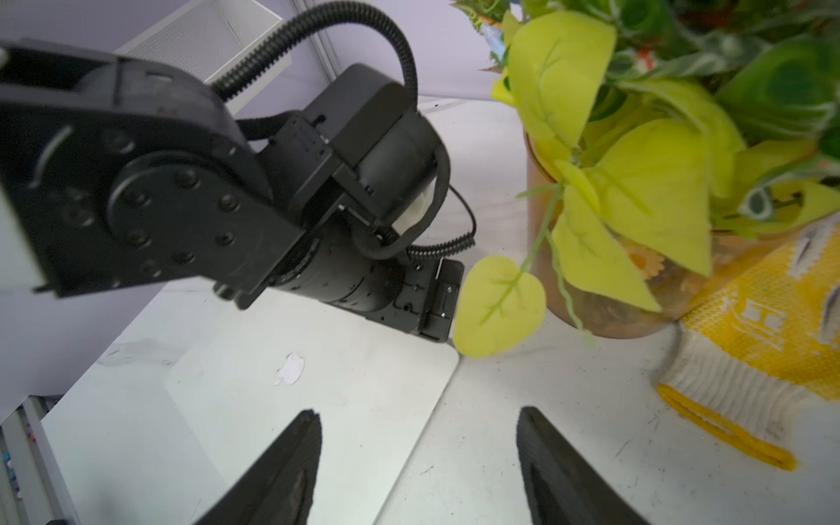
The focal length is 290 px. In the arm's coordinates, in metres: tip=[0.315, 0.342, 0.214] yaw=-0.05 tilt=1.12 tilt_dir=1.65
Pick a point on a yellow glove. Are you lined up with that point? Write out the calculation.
Yellow glove: at (757, 363)
Going straight down, the gripper lands at: (475, 466)
Error right in the image ≈ 0.221 m
Error up in the image ≈ 0.059 m
Image right, in the arm's axes = (cos(yaw), sin(yaw)) = (cos(-0.05), sin(-0.05)) = (0.999, -0.050)
Image up, in the arm's axes = (-sin(yaw), cos(yaw)) = (0.050, 0.999)
Move = error right * image right + error up * image up = 0.221 * (0.999, -0.050) + 0.059 * (0.050, 0.999) = (0.224, 0.048) m
New position = tip + move = (0.315, 0.342) + (0.224, 0.048) = (0.539, 0.390) m
Length of the move = sqrt(0.224^2 + 0.048^2) = 0.229 m
Lined up (within 0.02 m)? 0.229 >= 0.02, so no
